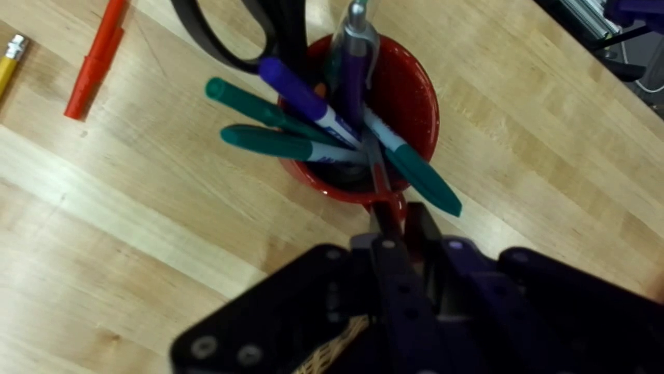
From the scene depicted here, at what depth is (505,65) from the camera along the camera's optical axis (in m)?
0.32

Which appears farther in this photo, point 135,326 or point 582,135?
point 582,135

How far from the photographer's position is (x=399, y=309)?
88mm

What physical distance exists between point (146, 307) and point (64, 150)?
0.11m

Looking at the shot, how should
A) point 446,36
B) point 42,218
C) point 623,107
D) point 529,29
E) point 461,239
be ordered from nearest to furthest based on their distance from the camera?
point 461,239
point 42,218
point 446,36
point 529,29
point 623,107

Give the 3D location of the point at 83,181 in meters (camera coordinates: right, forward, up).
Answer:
(-0.156, 0.239, 0.004)

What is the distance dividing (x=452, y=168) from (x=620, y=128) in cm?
18.2

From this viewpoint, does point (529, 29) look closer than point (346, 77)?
No

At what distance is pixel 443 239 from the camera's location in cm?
13.1

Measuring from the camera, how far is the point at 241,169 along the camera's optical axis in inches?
10.37

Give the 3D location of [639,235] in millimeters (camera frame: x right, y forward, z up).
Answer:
(295, 365, -46)

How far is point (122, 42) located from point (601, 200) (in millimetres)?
412

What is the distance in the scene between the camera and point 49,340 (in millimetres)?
235

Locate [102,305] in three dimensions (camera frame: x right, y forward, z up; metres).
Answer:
(-0.146, 0.242, -0.075)

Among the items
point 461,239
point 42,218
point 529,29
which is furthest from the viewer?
point 529,29

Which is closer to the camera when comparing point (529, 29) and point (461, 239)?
point (461, 239)

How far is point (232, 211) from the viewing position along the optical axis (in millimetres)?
262

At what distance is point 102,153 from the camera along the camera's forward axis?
0.791 ft

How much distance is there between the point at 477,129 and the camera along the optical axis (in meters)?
0.32

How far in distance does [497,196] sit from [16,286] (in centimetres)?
34.8

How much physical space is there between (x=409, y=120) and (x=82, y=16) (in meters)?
0.21

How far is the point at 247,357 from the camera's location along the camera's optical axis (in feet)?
0.28

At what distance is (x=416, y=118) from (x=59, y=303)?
24.5 centimetres
